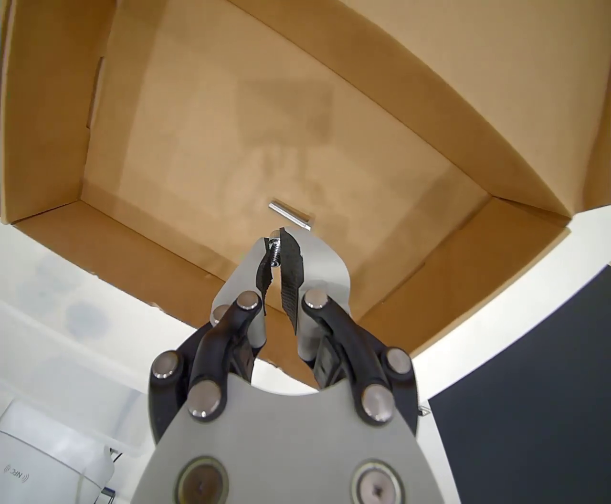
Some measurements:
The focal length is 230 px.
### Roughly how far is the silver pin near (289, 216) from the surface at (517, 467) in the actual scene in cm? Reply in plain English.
In the real scene, the silver pin near (289, 216) and the surface at (517, 467) are separated by 93 centimeters, point to point.

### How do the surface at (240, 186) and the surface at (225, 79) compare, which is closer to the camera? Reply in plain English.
From the camera's viewpoint, the closer of the surface at (240, 186) and the surface at (225, 79) is the surface at (225, 79).

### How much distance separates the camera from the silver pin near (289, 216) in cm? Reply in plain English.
The distance from the camera to the silver pin near (289, 216) is 19 centimeters.

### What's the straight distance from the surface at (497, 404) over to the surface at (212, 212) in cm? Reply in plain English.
The Euclidean distance from the surface at (497, 404) to the surface at (212, 212) measures 100 centimeters.

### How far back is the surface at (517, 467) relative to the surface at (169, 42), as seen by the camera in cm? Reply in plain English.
Seen from the camera, the surface at (517, 467) lies further off than the surface at (169, 42) by about 37 centimeters.

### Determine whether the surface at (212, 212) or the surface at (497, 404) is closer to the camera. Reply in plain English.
Comparing the surface at (212, 212) and the surface at (497, 404), the smaller distance from the camera belongs to the surface at (212, 212).

